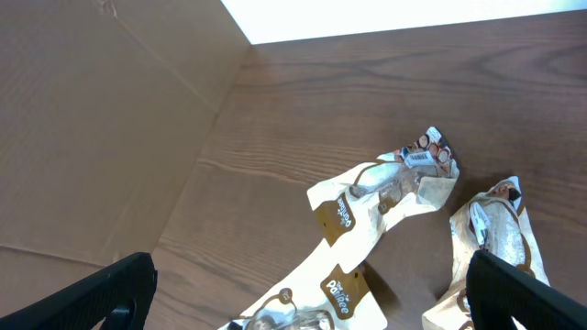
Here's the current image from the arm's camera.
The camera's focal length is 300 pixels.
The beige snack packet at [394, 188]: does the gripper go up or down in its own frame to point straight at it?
down

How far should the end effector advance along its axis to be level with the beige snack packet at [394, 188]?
11.4 inches

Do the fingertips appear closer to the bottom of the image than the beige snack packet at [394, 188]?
yes

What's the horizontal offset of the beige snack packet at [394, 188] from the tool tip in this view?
right by 5.4 inches

